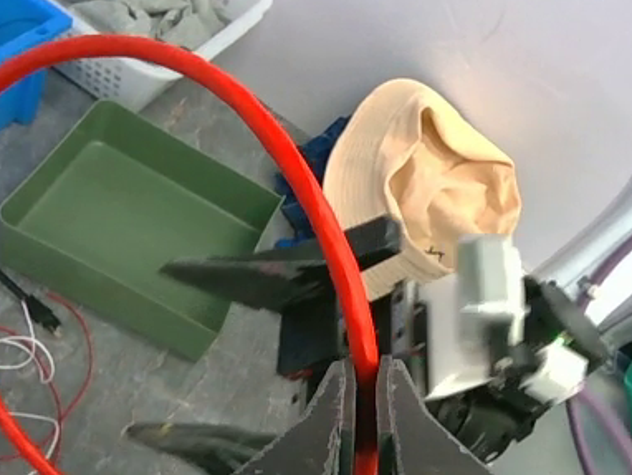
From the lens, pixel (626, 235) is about 410 mm away.
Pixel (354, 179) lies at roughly 692 mm from the camera.
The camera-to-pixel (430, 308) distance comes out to 313 mm.
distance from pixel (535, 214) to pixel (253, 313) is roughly 412 mm
